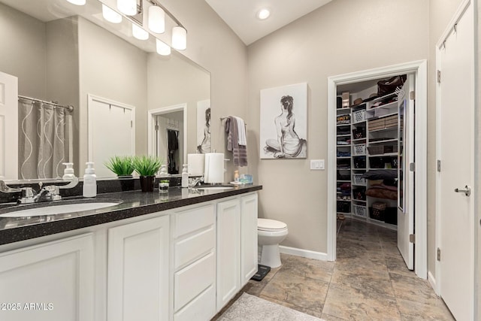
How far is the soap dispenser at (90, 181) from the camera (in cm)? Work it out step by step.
Edge pixels: (89, 161), (89, 197)
Actual span ≈ 19.4 cm
Span in pixels = 197 - 161 = 36 px
Focal length ≈ 230 px
Depth = focal length × actual span / span in pixels = 230 × 19.4 / 36 = 123.9 cm
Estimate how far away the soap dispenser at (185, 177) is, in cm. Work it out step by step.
Edge pixels: (185, 163), (185, 187)
Actual span ≈ 19.9 cm
Span in pixels = 187 - 163 = 24 px
Depth = focal length × actual span / span in pixels = 230 × 19.9 / 24 = 190.7 cm
